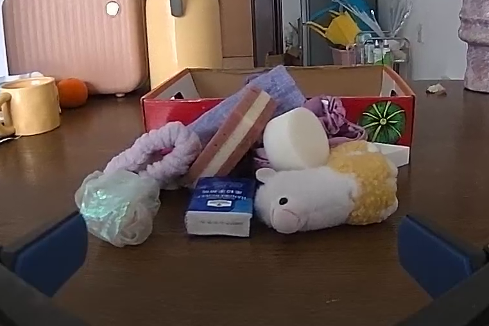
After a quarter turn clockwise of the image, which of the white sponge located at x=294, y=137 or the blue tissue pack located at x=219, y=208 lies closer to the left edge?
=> the blue tissue pack
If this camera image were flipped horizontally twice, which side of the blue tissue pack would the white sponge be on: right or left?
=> right
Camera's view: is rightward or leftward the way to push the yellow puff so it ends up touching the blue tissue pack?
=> leftward
